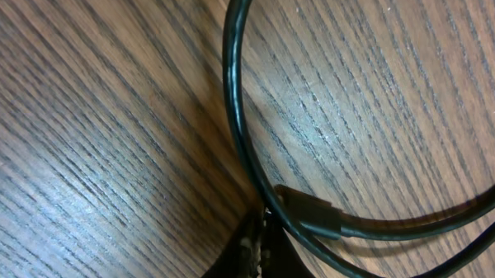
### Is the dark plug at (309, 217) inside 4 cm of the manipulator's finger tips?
yes

